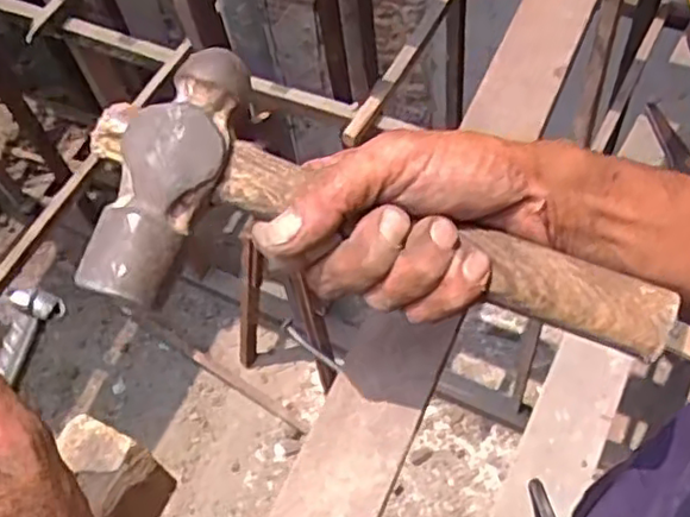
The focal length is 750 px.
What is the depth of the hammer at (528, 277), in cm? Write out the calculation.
Edges: (93, 236), (677, 295)
True size parallel to the image plane ≈ 24.5 cm
Apparent size = √((677 - 93)² + (295 - 236)²) = 587 px
Distance = focal length × true size / apparent size = 750 × 24.5 / 587 = 31.3 cm
